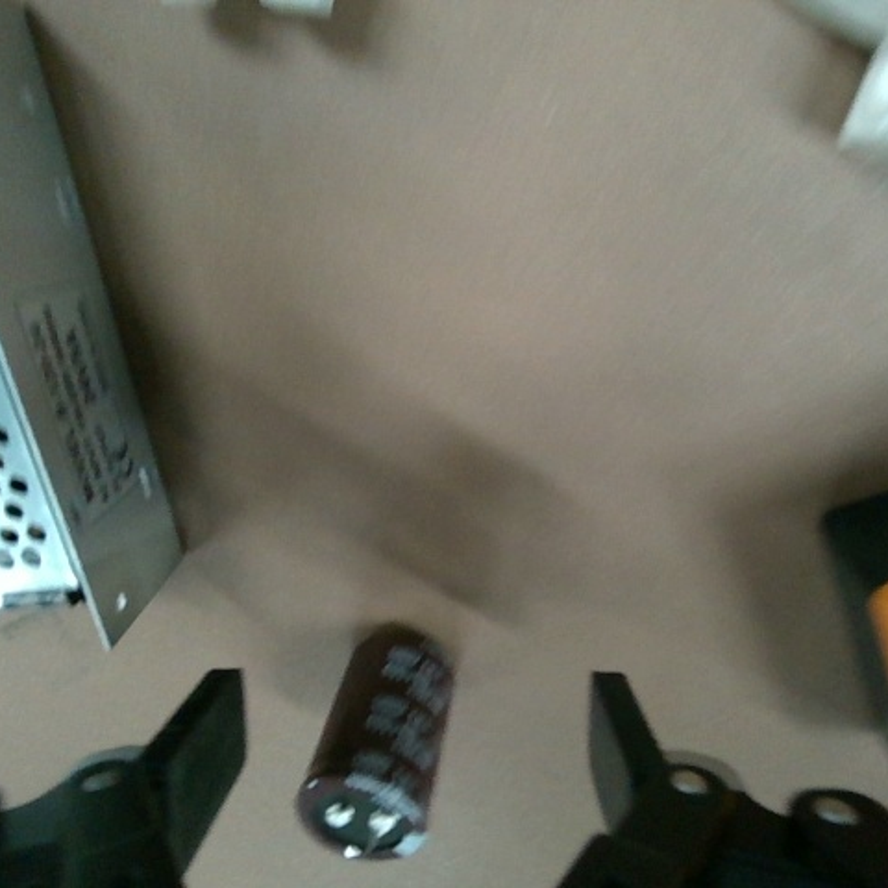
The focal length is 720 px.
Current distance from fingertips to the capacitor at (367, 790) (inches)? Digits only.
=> 1.1
